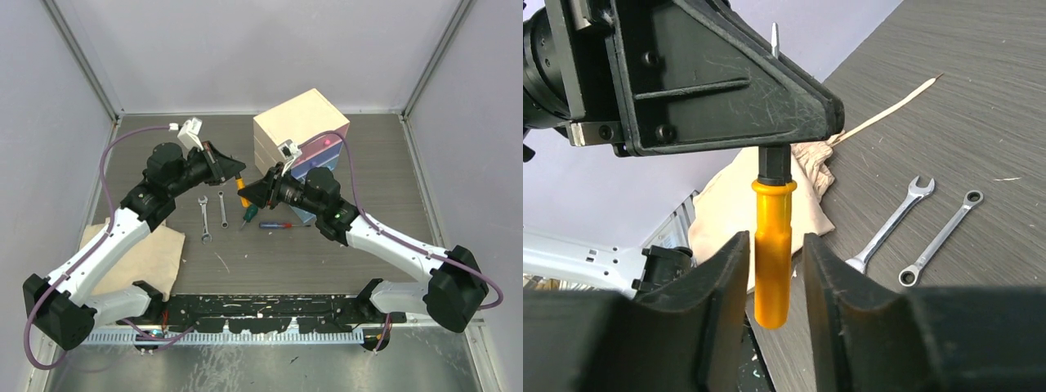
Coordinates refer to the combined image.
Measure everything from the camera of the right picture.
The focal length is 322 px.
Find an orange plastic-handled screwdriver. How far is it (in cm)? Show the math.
Position in the image: (772, 254)
Edge pixels: (755, 237), (791, 237)
Size in pixels = 791 - 755 = 36 px
Real size: about 1.5 cm
Depth = focal length * real size / size in pixels = 322 * 1.5 / 36 = 13.4 cm
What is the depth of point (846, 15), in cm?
67.0
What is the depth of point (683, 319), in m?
0.05
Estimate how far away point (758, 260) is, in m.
0.14
